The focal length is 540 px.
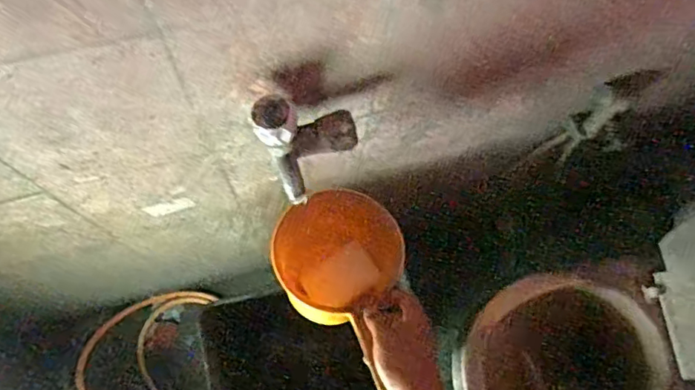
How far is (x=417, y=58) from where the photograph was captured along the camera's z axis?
0.58m

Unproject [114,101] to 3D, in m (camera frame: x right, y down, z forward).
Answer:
(-0.212, -0.085, 0.495)

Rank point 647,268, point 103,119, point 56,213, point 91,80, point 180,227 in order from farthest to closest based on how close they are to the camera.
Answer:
point 647,268 > point 180,227 > point 56,213 > point 103,119 > point 91,80

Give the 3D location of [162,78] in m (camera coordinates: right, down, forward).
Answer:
(-0.165, -0.104, 0.484)

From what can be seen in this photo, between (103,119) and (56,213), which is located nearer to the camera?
(103,119)

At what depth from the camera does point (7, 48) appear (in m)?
0.40

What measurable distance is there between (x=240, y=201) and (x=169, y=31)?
1.442 feet

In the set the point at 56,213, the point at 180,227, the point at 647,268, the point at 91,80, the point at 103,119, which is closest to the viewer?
the point at 91,80

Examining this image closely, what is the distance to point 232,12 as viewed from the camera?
428 millimetres

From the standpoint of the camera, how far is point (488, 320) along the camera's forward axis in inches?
38.64

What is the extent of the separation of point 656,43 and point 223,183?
0.76 metres

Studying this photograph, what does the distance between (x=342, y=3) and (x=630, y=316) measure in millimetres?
867

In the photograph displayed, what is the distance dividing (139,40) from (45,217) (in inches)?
14.79

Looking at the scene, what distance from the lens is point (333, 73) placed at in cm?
56.1

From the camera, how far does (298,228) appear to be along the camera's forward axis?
0.63m

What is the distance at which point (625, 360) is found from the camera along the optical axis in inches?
39.83

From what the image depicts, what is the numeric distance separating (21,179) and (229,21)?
32.2cm

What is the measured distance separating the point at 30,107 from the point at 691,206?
3.223 ft

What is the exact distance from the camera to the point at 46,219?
69.3 cm

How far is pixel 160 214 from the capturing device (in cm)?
79.3

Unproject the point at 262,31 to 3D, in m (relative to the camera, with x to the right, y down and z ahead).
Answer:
(-0.072, -0.139, 0.462)

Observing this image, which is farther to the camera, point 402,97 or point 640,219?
point 640,219

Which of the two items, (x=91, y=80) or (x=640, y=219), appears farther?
(x=640, y=219)
